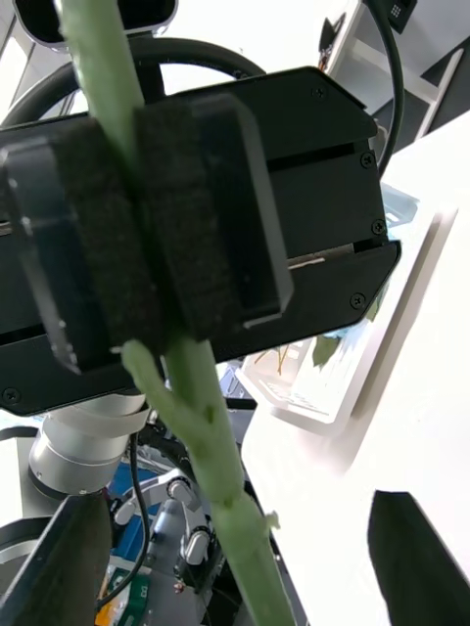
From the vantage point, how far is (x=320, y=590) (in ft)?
1.508

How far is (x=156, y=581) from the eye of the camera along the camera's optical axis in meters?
3.877

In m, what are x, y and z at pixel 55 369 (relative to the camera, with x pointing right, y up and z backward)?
(-0.042, -0.013, -0.093)

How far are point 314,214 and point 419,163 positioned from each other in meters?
0.676

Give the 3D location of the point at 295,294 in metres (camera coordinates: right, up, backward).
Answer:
(0.017, 0.005, -0.099)

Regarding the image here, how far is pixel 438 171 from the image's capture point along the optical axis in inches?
23.26

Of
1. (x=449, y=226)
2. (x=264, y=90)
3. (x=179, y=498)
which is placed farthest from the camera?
(x=179, y=498)

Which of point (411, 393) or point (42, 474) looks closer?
point (42, 474)

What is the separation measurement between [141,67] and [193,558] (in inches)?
111.49

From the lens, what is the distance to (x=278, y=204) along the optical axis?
96 millimetres

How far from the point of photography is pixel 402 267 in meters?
0.515

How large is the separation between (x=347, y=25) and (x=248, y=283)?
280.1 centimetres

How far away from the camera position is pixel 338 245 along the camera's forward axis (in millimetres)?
101

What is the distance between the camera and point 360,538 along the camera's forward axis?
17.00 inches

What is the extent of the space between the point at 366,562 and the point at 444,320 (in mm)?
283

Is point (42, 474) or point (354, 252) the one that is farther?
point (42, 474)

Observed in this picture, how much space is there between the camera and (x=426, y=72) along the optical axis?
2.679 metres
